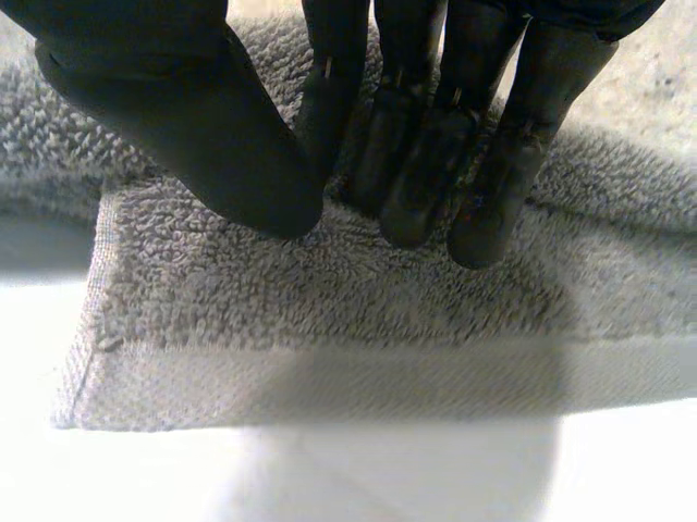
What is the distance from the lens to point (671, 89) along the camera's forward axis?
45.0 cm

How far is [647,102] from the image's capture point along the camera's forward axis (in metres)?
0.464

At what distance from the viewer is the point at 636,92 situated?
46.6 cm

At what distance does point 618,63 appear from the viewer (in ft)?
1.533

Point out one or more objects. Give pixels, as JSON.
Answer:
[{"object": "towel", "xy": [326, 326]}]

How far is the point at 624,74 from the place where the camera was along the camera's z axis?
0.467 metres
